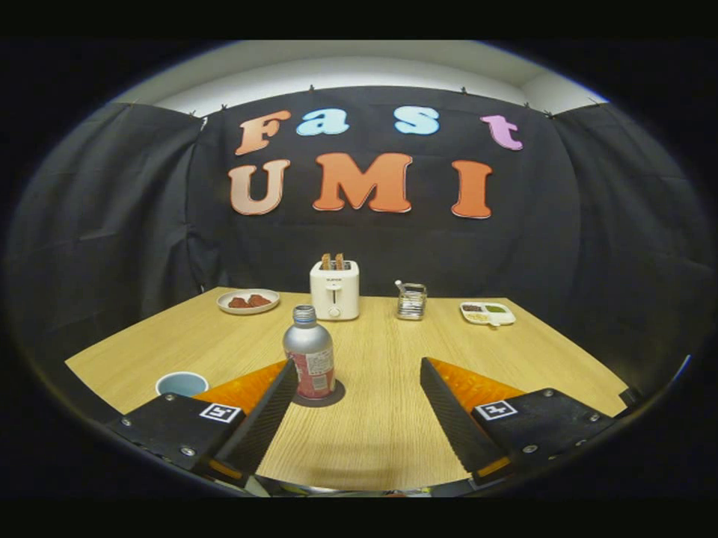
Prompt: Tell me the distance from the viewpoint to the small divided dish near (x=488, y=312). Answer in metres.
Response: Depth: 0.712 metres.

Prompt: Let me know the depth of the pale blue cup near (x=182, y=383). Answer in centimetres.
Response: About 24.8 centimetres from the camera.

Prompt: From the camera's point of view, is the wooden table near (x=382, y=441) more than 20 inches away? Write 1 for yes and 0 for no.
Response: 0

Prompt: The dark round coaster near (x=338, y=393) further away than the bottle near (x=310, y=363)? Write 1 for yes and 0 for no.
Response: 1

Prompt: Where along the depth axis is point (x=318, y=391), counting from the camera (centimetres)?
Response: Somewhere near 34.0 centimetres.

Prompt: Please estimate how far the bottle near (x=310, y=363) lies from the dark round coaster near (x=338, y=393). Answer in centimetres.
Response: Straight line: 11.9 centimetres.

